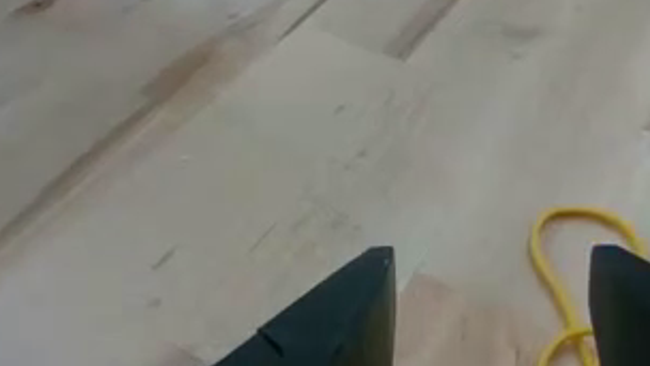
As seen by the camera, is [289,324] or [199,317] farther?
[199,317]

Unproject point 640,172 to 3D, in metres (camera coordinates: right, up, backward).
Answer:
(0.100, 0.003, -0.207)

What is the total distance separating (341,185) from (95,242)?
0.218ft

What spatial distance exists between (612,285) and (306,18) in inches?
7.63

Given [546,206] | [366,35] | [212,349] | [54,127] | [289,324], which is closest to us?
[289,324]

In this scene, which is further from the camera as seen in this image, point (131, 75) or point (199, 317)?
point (131, 75)

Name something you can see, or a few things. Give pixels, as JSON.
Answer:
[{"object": "yellow band", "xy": [569, 337]}]

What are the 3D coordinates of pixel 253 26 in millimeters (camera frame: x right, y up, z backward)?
(-25, 57, -258)

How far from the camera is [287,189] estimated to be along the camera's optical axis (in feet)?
0.667

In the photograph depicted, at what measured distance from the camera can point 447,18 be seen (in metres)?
0.265

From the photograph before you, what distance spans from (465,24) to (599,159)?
8.1 cm

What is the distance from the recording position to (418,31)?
0.849ft

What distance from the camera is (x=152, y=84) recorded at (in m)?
0.235

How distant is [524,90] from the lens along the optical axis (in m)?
0.235

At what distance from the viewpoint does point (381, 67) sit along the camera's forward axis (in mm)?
243

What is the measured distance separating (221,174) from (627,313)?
14.1 centimetres

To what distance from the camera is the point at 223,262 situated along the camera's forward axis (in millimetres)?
186

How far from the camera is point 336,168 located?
21.0 cm
